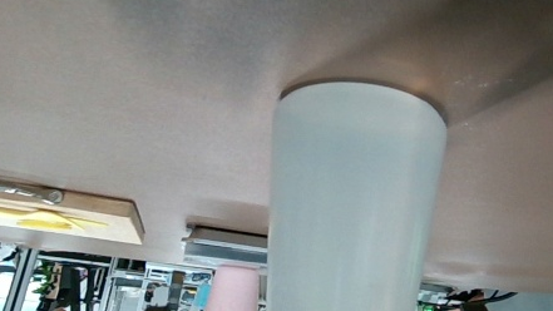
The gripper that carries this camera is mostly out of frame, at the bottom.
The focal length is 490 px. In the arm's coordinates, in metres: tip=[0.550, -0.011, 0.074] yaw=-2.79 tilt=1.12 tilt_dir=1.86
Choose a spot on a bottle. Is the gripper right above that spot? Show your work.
Bottle: pixel (347, 258)
Where the gripper would land: (318, 310)
Error right in the image ≈ 0.007 m
Error up in the image ≈ 0.006 m
Image right, in the arm's axes = (cos(yaw), sin(yaw)) = (cos(-2.79), sin(-2.79)) = (-0.939, -0.344)
Image up, in the arm's axes = (-sin(yaw), cos(yaw)) = (0.344, -0.939)
Move = error right × image right + error up × image up = 0.007 × (-0.939, -0.344) + 0.006 × (0.344, -0.939) = (-0.005, -0.008) m
New position = tip + move = (0.550, -0.011) + (-0.005, -0.008) = (0.545, -0.019) m
Distance to move = √((-0.005)² + (-0.008)²) = 0.009 m
Lined up (within 0.02 m)? 0.009 < 0.02, so yes
